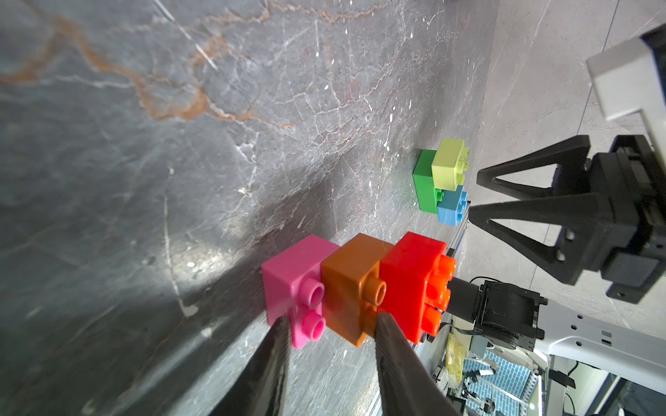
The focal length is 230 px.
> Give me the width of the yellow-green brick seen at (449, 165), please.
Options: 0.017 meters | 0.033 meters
0.033 meters
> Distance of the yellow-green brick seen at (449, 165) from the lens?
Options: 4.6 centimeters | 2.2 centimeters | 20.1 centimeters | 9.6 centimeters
20.1 centimeters
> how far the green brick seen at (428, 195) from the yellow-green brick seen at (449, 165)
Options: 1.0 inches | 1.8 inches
1.8 inches
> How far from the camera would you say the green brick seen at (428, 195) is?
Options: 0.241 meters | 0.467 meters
0.241 meters
